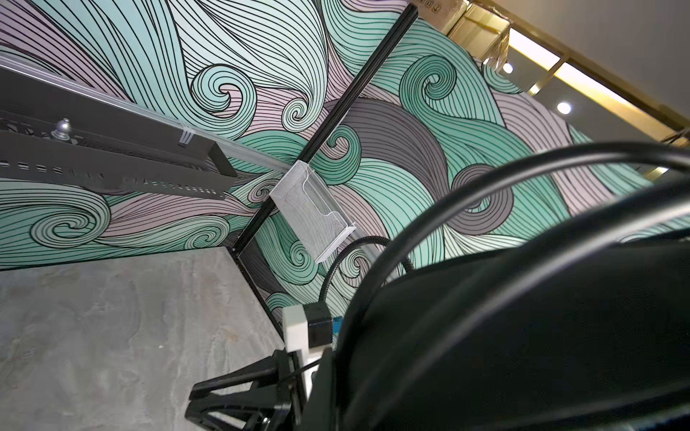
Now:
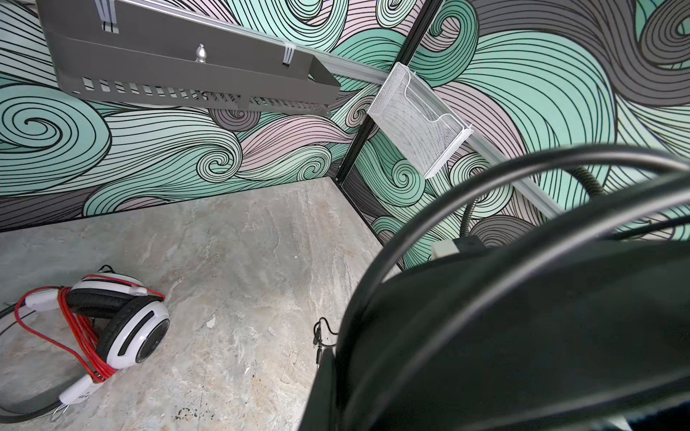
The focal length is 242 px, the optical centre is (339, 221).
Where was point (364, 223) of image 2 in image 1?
[258, 299]
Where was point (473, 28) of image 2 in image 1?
[357, 150]
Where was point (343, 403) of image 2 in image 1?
on the gripper
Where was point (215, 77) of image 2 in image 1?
[76, 156]
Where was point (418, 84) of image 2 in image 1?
[315, 180]
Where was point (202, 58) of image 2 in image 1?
[63, 131]
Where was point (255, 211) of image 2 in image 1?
[114, 287]
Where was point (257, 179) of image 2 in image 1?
[128, 246]
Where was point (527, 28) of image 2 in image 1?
[391, 162]
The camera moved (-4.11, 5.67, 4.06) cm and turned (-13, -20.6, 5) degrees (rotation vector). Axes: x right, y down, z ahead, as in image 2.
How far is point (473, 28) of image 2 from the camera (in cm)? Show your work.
Same point in image 1: (357, 150)
Lens distortion: small, but non-square pixels can throw off triangulation
Estimated depth: about 59.4 cm
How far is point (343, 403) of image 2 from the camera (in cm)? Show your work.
Same point in image 1: it moves with the camera, so can't triangulate
Estimated depth: about 7.0 cm
